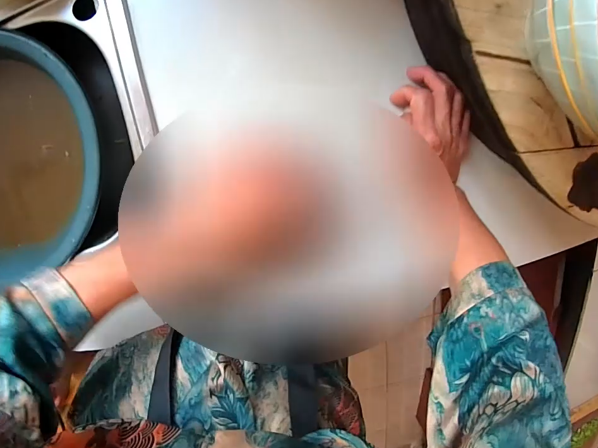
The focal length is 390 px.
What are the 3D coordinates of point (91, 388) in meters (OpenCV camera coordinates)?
(-0.225, 0.187, 0.360)

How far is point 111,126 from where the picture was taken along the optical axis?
0.38 metres

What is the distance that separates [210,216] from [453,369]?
257mm

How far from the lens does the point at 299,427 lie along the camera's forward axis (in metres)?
0.32

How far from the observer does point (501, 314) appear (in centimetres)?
28.0

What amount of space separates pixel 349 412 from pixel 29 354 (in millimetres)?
351

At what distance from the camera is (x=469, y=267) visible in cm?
32.3

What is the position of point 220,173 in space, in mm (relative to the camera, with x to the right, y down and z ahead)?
(-73, -47, 358)

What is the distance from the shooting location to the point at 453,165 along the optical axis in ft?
1.19

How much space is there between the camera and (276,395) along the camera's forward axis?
1.173ft

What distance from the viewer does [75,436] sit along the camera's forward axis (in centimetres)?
18.3

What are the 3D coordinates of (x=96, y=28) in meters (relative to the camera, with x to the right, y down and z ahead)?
(-0.196, -0.200, 0.315)

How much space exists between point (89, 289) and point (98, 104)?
0.22 m

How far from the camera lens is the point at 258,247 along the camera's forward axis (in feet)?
1.24

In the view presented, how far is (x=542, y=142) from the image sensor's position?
281 millimetres
